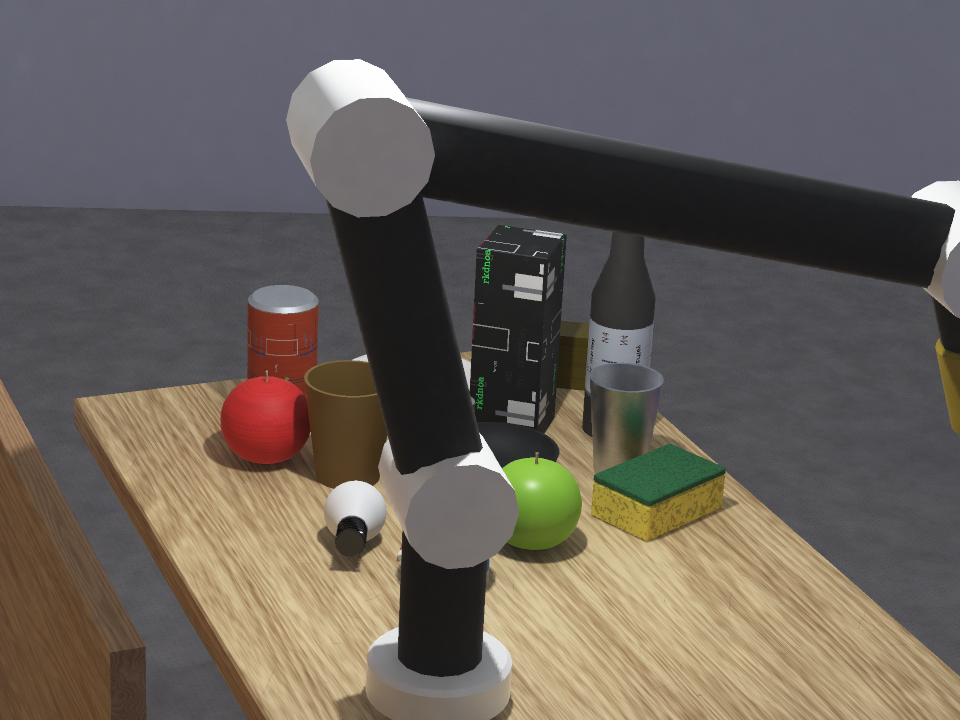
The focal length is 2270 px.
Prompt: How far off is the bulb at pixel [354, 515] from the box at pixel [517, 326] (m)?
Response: 0.29

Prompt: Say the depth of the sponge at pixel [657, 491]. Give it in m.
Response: 1.96

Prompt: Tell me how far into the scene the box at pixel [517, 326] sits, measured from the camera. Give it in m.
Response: 2.09

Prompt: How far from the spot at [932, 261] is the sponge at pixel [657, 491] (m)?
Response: 0.40

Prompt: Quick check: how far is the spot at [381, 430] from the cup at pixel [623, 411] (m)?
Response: 0.22

